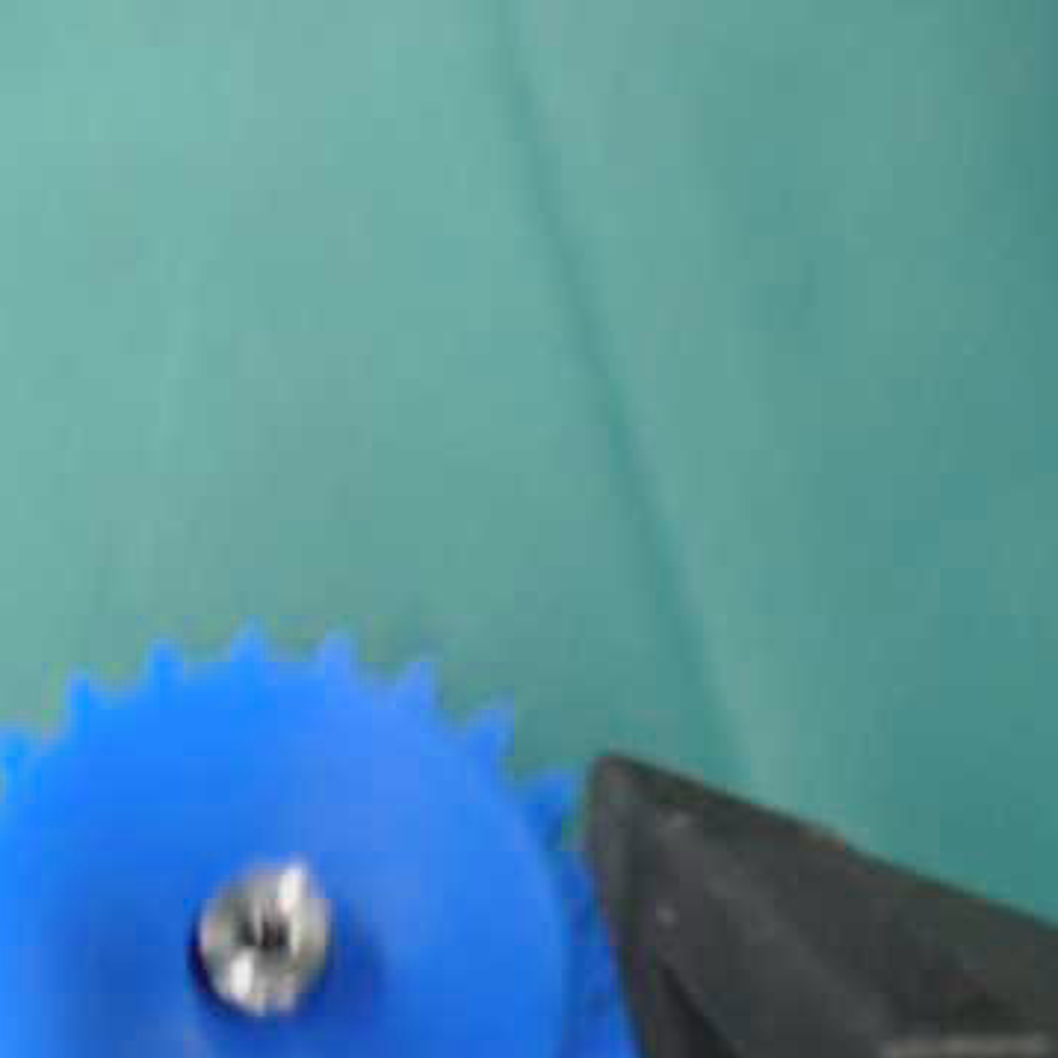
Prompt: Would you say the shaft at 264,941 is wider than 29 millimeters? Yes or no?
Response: no

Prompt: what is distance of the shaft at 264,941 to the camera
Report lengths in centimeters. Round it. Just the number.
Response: 18

